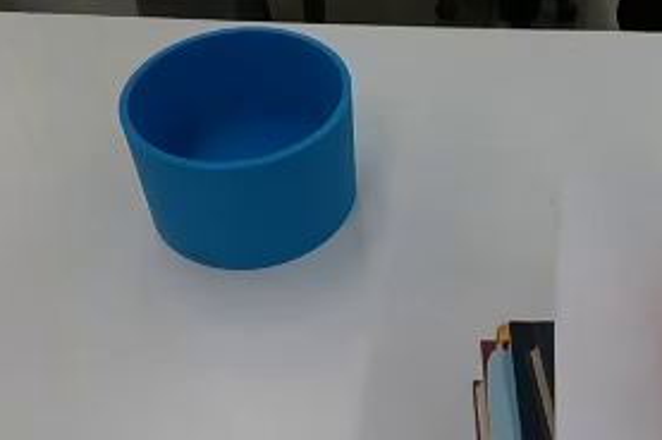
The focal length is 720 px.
Q: To pick up the round blue bowl at (237, 115), how wide is it across? (Unit: inches) Format: JSON
A: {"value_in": 6.0}
Q: Find the distance between the round blue bowl at (237, 115) and the camera. (Unit: inches) Format: JSON
A: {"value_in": 24.9}
